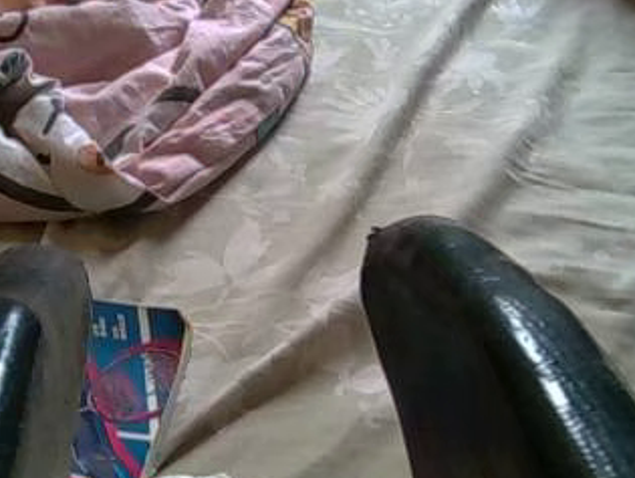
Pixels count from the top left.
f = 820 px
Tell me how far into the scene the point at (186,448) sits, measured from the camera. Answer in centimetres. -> 39.3 centimetres.
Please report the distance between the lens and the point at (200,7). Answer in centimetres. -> 68.4 centimetres.
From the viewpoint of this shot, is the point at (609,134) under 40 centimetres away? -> No.
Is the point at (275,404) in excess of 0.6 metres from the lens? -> No.
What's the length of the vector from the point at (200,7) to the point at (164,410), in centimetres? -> 40.4 centimetres.
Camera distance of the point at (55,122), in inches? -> 19.8 inches.
